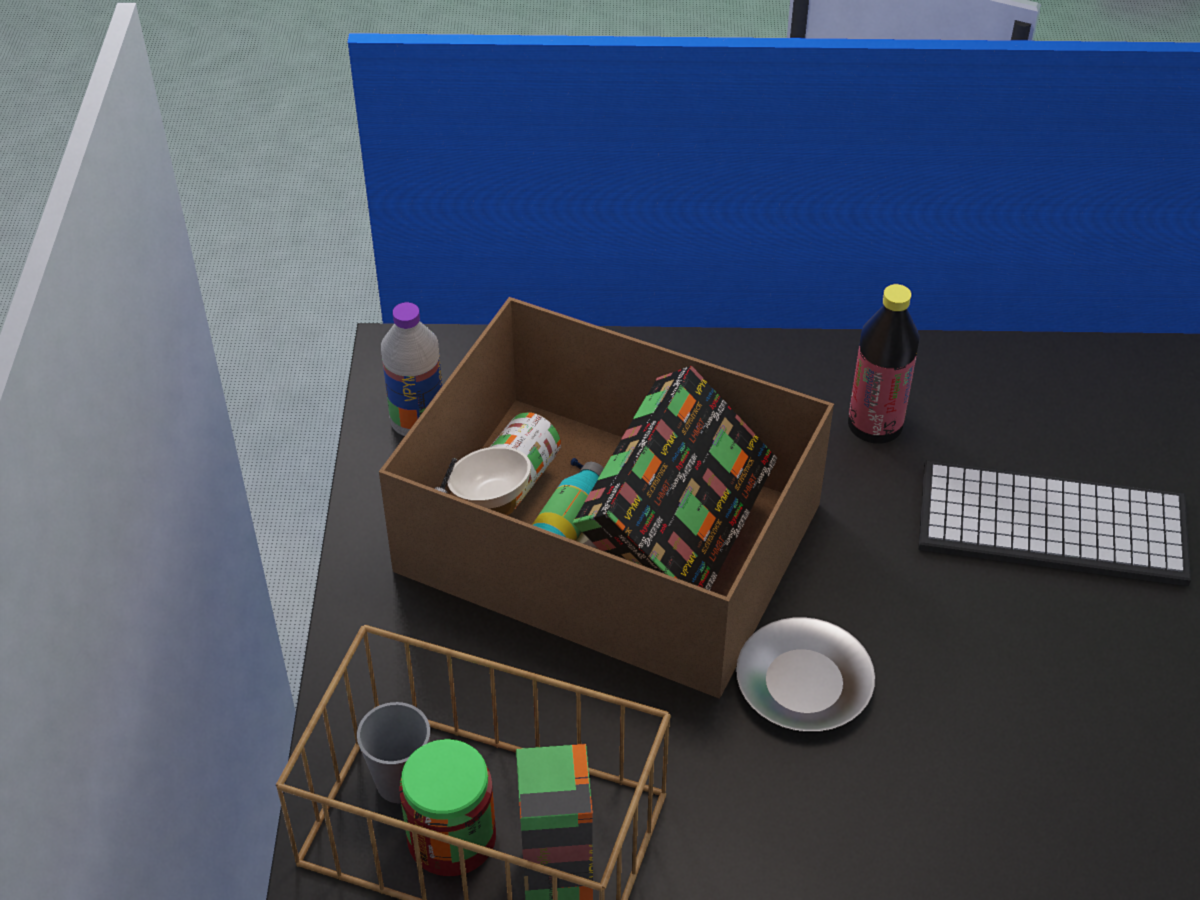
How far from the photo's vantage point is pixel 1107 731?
6.048 ft

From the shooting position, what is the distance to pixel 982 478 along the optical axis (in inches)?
81.03

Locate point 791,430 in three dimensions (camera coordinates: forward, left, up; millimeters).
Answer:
(1980, -215, 22)

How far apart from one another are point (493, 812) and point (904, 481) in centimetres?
66.9

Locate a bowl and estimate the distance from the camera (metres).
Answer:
(490,476), 1.945 metres

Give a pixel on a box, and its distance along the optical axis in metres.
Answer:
[678,482], 1.880 metres

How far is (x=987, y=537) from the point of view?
199.8 cm

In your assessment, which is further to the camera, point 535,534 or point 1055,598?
point 1055,598

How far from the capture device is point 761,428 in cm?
200.0

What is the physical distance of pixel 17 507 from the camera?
1.565 m

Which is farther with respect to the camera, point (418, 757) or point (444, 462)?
point (444, 462)

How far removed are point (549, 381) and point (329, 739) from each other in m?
0.564

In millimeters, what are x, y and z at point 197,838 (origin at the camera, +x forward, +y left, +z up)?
(2259, 517, -499)

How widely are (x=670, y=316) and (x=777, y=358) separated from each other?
369 millimetres

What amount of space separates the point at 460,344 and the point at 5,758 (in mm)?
870

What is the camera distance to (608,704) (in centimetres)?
186.6

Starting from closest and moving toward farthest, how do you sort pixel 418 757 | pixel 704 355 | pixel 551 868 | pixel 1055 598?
pixel 551 868 → pixel 418 757 → pixel 1055 598 → pixel 704 355

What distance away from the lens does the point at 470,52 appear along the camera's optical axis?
2223 millimetres

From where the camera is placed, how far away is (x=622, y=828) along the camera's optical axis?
1598mm
